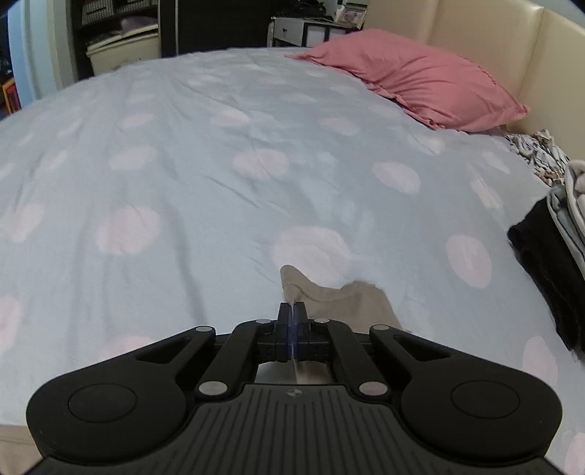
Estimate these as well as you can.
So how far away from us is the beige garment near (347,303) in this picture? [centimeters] Roughly 19.2cm from the viewpoint.
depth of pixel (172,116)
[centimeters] I'd estimate 39.7cm.
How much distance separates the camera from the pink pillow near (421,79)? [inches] 20.4in or so.
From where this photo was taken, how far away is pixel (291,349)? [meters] Roughly 0.102m from the viewpoint.
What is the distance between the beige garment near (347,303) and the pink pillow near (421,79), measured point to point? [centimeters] Roughly 60.9cm in a straight line.
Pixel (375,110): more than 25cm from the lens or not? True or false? True.
